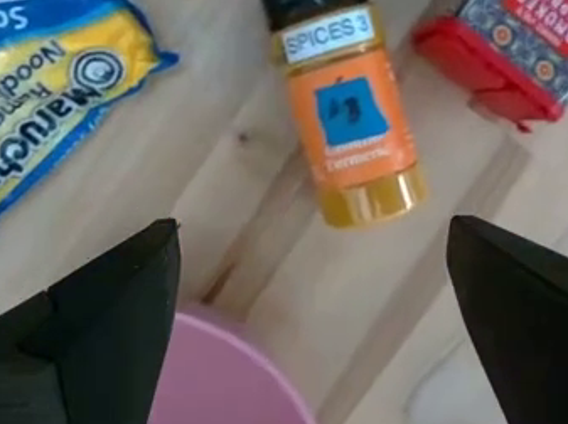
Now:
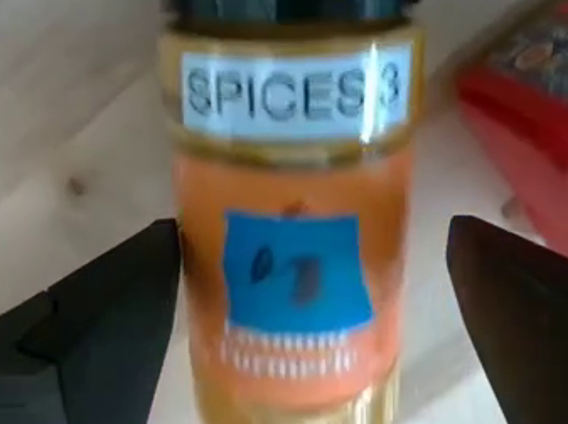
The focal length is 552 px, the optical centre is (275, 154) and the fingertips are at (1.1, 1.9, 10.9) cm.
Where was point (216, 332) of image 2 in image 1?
[323, 158]
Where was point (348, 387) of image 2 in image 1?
[390, 166]
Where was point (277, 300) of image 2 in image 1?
[344, 124]
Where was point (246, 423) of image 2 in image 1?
[346, 201]
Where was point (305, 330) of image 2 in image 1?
[360, 137]
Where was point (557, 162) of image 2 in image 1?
[446, 39]
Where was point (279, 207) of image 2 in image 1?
[333, 79]
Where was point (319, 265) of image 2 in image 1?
[357, 102]
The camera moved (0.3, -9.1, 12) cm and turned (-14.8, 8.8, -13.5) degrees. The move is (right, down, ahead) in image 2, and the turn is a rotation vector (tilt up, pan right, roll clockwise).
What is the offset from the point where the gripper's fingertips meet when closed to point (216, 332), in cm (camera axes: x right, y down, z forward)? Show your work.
Match in image 1: (323, 158)
Lens distortion: small
With the camera's turn undone = (323, 158) rotated by (14.8, -8.8, 13.5) degrees = (253, 15)
Parallax in y = 15 − 332 = -317 px
Pixels from centre = 15 − 154 = -139 px
Depth = (focal length × move down − pixels from centre × move ahead) ÷ parallax = (552 × (-9.1) − (-139) × 12) ÷ (-317) = (-5023.2 − (-1668)) ÷ (-317) = -3355.2 ÷ (-317) = 10.6 cm
Right of the camera = (x − centre x) × depth ÷ focal length = (216 − 275) × 10.6 ÷ 552 = -1.1 cm
Down from the camera = (y − centre y) × depth ÷ focal length = (332 − 154) × 10.6 ÷ 552 = 3.4 cm
From the fingertips = (right, down, depth) − fingertips = (-1.1, 3.4, 10.6) − (1.1, 1.9, 10.9) = (-2.2, 1.5, -0.3) cm
Between the fingers? maybe
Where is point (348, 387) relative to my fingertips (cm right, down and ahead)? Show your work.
Match in image 1: (390, 166)
Lens distortion: small
With the camera's turn undone = (390, 166) rotated by (14.8, -8.8, 13.5) degrees = (316, 40)
Parallax in y = 40 − 387 = -347 px
Pixels from centre = 40 − 154 = -114 px
Depth = (focal length × move down − pixels from centre × move ahead) ÷ parallax = (552 × (-9.1) − (-114) × 12) ÷ (-347) = (-5023.2 − (-1368)) ÷ (-347) = -3655.2 ÷ (-347) = 10.5 cm
Right of the camera = (x − centre x) × depth ÷ focal length = (348 − 275) × 10.5 ÷ 552 = 1.4 cm
Down from the camera = (y − centre y) × depth ÷ focal length = (387 − 154) × 10.5 ÷ 552 = 4.4 cm
From the fingertips = (right, down, depth) − fingertips = (1.4, 4.4, 10.5) − (1.1, 1.9, 10.9) = (0.3, 2.5, -0.4) cm
Between the fingers? no
